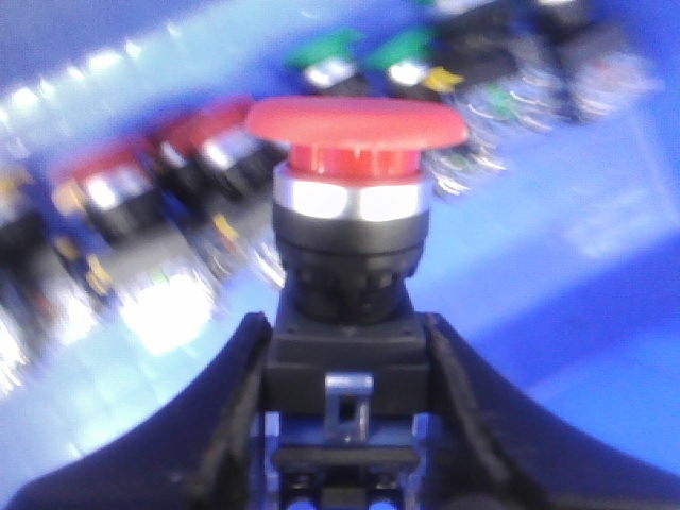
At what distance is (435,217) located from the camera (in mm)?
278

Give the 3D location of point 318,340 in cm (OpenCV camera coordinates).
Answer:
(-0.4, 2.0, 9.5)

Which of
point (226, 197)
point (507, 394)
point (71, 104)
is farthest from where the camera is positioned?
point (71, 104)

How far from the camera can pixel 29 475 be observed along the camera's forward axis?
0.257m

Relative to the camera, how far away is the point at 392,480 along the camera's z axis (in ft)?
0.332

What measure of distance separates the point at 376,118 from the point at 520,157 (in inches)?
8.63

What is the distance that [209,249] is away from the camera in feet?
0.719

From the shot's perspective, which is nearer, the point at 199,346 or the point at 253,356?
the point at 253,356

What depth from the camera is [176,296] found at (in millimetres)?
208

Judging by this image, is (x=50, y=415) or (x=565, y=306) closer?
(x=50, y=415)

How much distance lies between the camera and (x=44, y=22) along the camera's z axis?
24.5 centimetres

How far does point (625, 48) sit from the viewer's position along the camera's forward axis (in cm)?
25.4

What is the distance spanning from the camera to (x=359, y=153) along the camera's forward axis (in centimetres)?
8.7

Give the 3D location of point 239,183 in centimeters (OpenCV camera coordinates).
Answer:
(-4.1, -1.9, 21.0)

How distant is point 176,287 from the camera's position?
0.683 ft

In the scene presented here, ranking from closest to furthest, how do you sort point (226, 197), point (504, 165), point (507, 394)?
point (507, 394) → point (226, 197) → point (504, 165)

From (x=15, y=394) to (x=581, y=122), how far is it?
1.012 feet

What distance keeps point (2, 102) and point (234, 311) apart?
0.146 meters

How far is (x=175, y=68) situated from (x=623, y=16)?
0.719 feet

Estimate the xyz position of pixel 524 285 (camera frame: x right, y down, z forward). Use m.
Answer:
(0.100, 0.029, 0.285)

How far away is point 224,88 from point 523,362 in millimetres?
211

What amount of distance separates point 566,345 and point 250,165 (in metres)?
0.195

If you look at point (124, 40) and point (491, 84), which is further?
point (124, 40)
